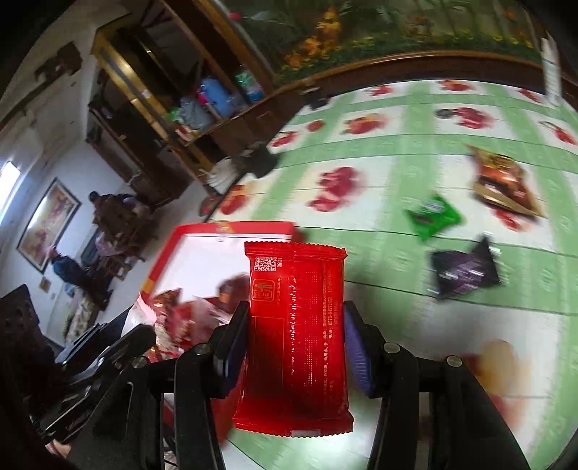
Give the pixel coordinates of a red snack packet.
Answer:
(296, 333)

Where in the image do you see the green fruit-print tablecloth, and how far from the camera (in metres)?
[379,152], 0.288 metres

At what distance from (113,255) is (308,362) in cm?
385.3

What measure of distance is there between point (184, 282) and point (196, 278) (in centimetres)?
2.9

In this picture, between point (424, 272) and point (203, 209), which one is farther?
point (203, 209)

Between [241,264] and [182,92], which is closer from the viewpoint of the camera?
[241,264]

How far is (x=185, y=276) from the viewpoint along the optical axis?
1.053 feet

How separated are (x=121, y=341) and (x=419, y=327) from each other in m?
0.22

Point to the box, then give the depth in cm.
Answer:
(231, 229), 30.3 cm

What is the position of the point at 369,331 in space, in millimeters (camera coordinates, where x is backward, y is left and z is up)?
(-90, -33, -36)

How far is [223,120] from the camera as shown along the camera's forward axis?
1.39 metres

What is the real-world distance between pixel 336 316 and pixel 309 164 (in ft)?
0.98

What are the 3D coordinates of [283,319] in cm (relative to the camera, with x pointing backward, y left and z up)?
(-11.2, 0.6, -3.7)

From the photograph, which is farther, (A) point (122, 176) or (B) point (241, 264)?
(A) point (122, 176)

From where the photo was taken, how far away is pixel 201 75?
4.605 feet

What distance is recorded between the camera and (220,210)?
406 millimetres

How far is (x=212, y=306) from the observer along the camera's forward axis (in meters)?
0.21

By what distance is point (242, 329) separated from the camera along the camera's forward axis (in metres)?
0.10

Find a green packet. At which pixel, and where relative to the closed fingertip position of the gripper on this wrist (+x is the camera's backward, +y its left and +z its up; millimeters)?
(434, 216), offset (-44, -126, 66)

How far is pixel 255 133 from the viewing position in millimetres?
1385

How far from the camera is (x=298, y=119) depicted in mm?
530

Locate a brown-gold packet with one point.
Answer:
(502, 181)

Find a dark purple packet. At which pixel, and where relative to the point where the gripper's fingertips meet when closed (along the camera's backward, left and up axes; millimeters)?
(466, 271), offset (-6, -133, 19)
